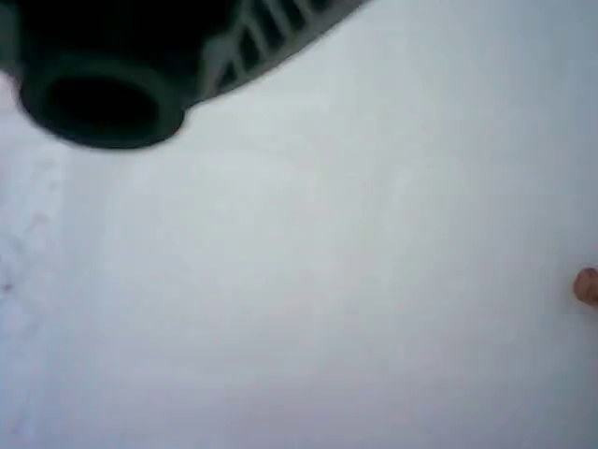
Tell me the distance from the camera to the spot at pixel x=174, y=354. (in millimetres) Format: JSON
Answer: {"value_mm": 251}
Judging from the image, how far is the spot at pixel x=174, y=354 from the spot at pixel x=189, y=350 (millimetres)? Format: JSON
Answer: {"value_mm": 9}
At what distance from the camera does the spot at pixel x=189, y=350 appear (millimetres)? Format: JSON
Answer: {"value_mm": 251}
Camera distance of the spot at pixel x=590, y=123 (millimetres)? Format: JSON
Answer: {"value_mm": 235}
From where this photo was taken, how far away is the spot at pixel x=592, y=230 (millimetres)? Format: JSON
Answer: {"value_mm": 242}
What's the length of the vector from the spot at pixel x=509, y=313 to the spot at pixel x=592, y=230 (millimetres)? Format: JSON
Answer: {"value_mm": 66}
